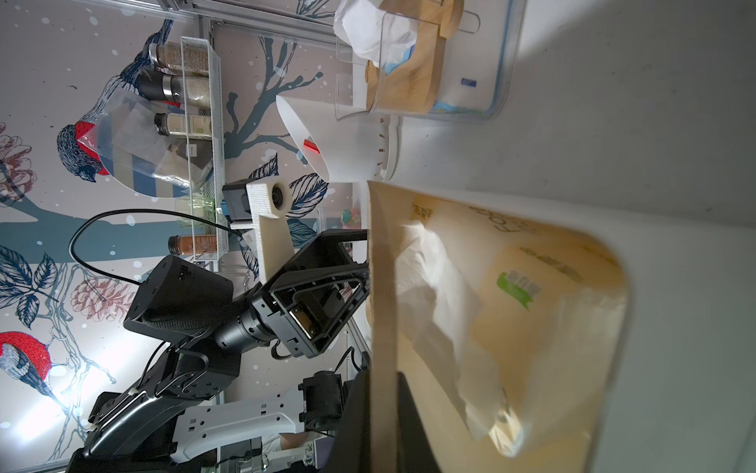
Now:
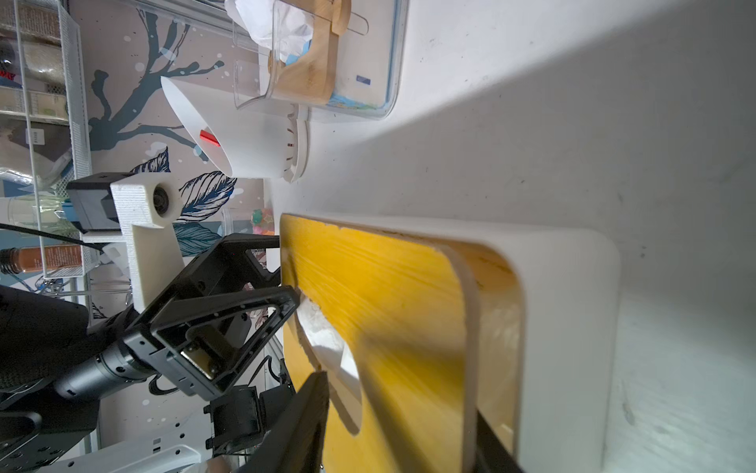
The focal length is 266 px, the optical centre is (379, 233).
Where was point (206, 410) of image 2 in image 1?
[300, 388]
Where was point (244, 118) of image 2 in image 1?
[341, 127]
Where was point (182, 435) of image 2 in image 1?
[282, 405]
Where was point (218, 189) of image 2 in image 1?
[314, 189]
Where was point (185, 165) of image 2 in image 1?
[290, 168]
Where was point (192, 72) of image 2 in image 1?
[297, 85]
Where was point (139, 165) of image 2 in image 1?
[256, 170]
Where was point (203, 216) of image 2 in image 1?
[302, 213]
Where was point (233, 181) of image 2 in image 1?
[326, 182]
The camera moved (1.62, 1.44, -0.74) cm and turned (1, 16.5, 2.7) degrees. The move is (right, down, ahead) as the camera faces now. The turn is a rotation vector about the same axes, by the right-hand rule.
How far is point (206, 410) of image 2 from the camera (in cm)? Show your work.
In image 1: (300, 388)
Lens distortion: small, but non-square pixels can throw off triangulation
Estimated depth ≈ 44.1 cm
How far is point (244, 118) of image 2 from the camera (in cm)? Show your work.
In image 1: (341, 127)
Lens distortion: small
With the camera's turn undone = (341, 127) rotated by (-1, -16.5, -2.7) degrees = (252, 127)
Disparity in y = 127 - 118 = 9 px, too small to triangulate
Estimated depth ≈ 36.5 cm
